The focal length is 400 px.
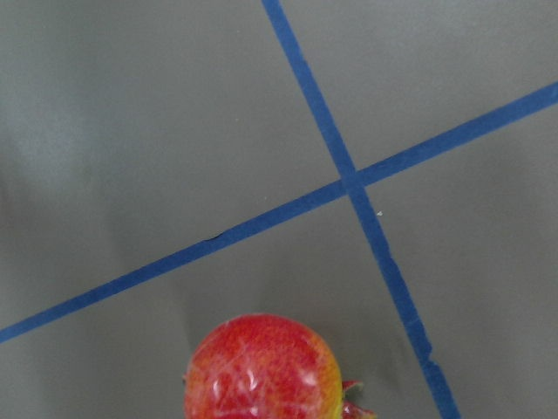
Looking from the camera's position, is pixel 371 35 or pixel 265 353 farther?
pixel 371 35

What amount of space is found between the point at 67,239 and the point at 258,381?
0.198 meters

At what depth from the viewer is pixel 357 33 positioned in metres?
0.229

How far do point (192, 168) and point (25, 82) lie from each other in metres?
0.171

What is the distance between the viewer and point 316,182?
234 mm

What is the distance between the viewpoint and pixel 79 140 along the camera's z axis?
296mm

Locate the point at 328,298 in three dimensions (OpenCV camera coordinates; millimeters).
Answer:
(28, 51, 230)

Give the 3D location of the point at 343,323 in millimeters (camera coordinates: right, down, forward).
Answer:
(36, 65, 226)

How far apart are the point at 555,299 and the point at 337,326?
108 mm

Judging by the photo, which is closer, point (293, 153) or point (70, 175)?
point (293, 153)

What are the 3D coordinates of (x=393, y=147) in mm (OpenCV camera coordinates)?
(63, -33, 220)

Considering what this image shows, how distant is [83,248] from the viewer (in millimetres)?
292

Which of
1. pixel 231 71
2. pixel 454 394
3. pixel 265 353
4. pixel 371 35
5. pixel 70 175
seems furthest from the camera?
pixel 70 175

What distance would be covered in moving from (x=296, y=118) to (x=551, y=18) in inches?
5.36

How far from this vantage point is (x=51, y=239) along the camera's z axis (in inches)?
11.93

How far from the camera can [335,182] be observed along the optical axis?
230 millimetres

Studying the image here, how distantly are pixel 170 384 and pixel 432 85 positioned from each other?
0.795ft

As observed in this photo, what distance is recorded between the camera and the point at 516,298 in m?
0.197

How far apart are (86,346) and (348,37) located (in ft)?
0.891

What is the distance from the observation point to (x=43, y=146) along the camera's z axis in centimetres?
30.9

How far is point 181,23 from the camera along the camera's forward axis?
0.269 meters

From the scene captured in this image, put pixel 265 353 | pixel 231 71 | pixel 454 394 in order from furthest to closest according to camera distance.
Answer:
pixel 231 71 → pixel 454 394 → pixel 265 353

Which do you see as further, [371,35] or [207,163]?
[207,163]
